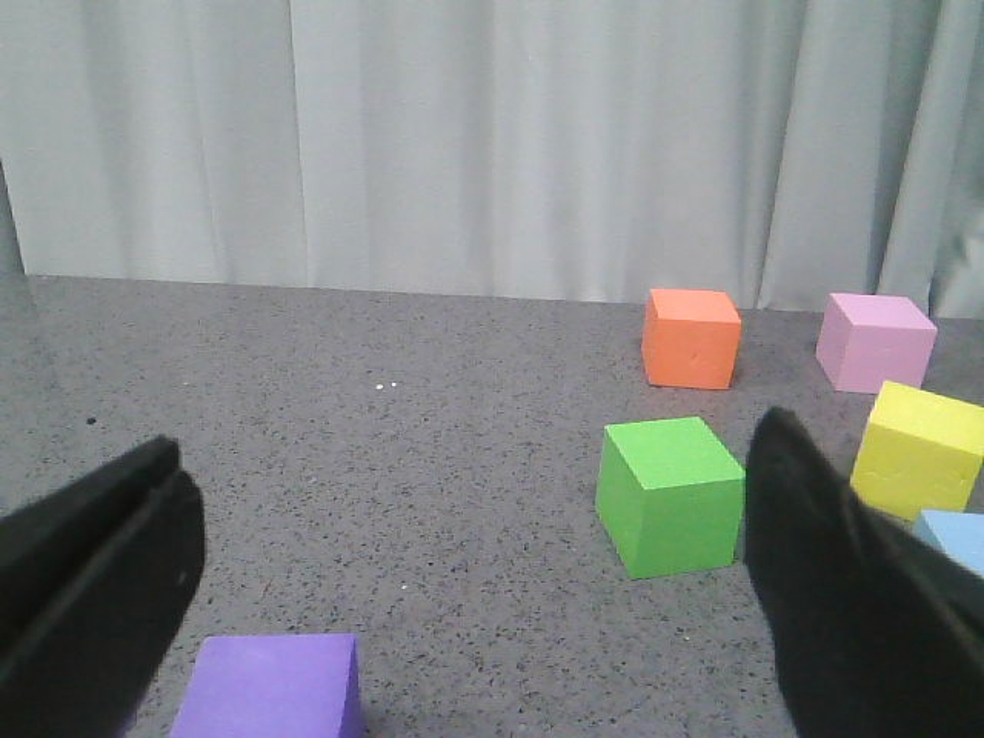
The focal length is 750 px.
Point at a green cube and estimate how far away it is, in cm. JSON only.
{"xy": [671, 495], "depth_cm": 39.3}
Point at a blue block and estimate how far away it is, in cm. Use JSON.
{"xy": [957, 538], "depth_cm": 36.4}
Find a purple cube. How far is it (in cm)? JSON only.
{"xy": [272, 686], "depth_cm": 28.3}
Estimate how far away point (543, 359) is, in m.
0.64
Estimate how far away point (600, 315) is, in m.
0.72
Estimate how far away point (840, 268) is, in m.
0.72
